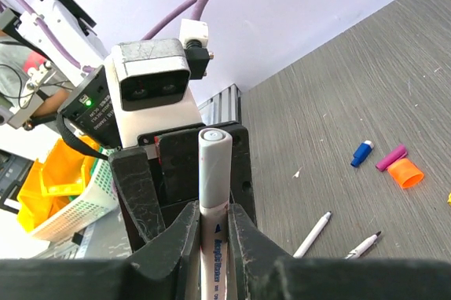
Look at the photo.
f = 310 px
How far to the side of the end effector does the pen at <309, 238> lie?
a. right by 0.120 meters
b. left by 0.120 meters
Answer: a. right by 0.120 meters
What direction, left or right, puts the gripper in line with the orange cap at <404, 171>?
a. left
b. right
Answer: b. right
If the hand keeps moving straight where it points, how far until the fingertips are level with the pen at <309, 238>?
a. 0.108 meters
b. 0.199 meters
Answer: a. 0.108 meters
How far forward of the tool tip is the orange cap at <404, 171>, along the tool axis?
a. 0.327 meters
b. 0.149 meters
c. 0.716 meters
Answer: b. 0.149 meters
